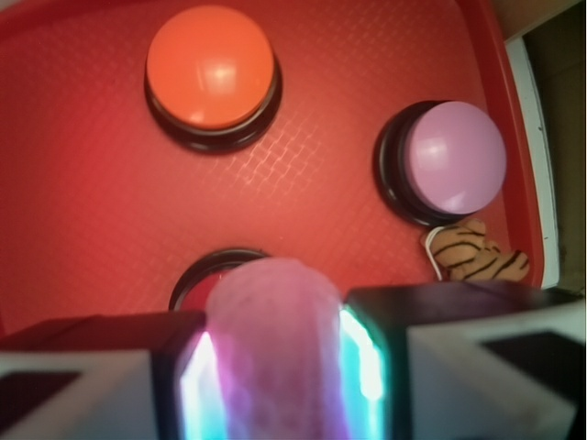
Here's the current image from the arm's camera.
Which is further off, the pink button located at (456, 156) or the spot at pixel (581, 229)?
the spot at pixel (581, 229)
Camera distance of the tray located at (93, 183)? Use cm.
about 19.7 cm
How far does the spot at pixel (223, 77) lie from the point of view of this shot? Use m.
about 0.175 m
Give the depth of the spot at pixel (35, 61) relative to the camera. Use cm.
about 19.3 cm
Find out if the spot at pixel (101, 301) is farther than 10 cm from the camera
yes
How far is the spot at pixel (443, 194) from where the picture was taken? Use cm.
about 18.5 cm
